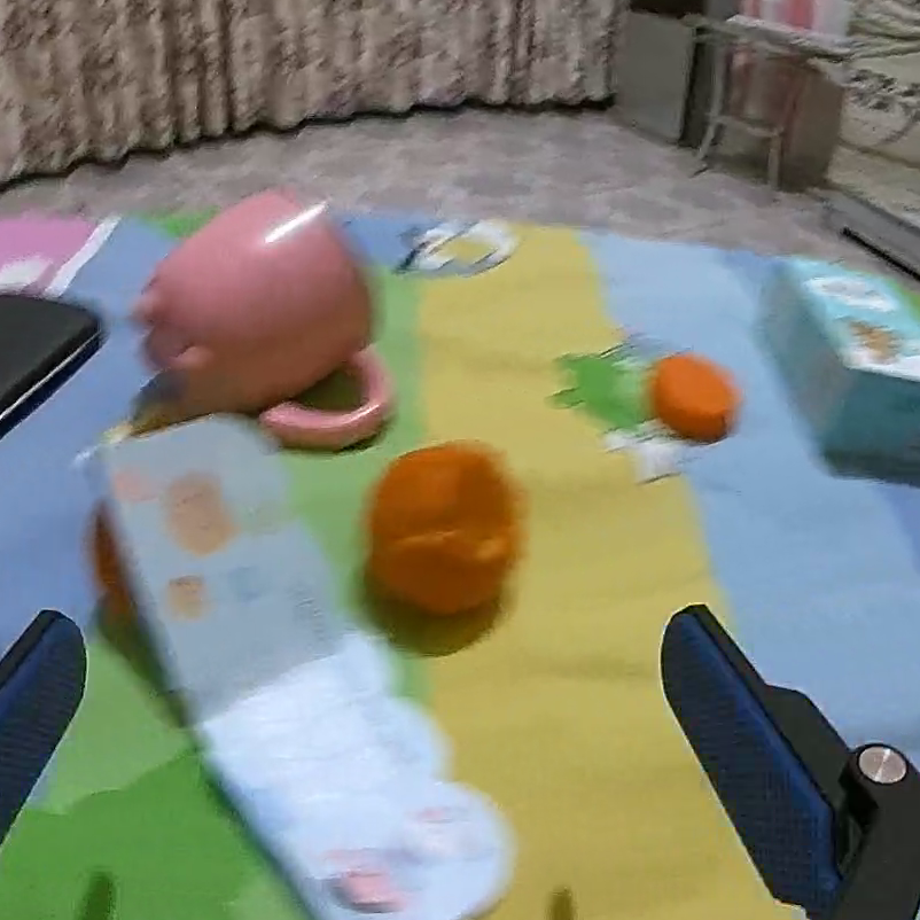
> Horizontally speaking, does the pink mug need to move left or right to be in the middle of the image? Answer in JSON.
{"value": "right"}
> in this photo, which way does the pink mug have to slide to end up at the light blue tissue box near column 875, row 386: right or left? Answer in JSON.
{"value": "right"}
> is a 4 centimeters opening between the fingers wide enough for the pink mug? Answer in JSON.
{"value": false}
